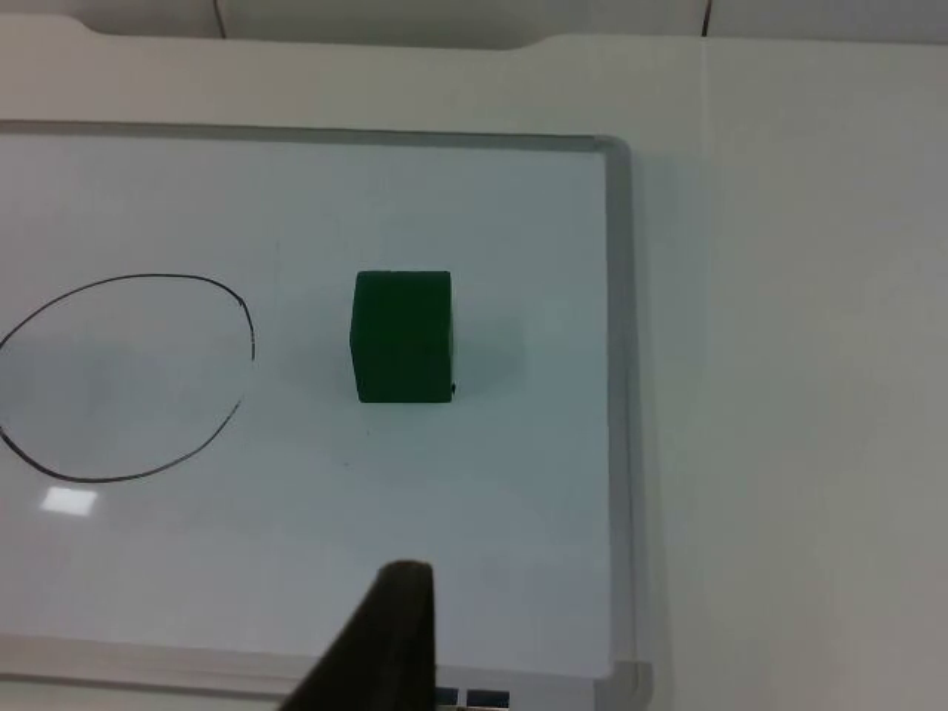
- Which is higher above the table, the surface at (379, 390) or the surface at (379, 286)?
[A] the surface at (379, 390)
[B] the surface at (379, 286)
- [B]
